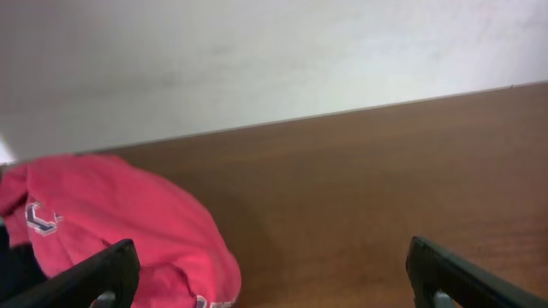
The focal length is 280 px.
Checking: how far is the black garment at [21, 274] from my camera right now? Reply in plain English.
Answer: Depth: 248 millimetres.
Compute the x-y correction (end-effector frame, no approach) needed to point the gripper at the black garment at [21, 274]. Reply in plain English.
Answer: 227 millimetres to the left and 134 millimetres down, then it's aligned.
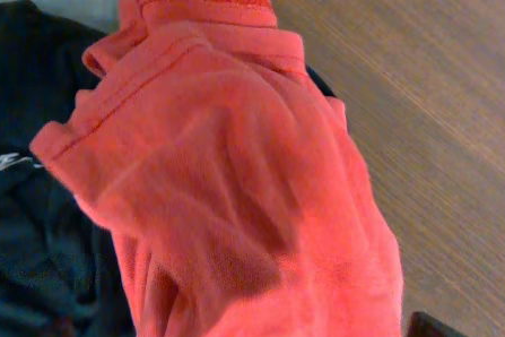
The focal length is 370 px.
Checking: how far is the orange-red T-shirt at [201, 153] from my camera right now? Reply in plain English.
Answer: Depth: 133 millimetres.
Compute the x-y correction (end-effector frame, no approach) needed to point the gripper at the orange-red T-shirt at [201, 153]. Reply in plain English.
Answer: 15 millimetres to the left and 30 millimetres up, then it's aligned.
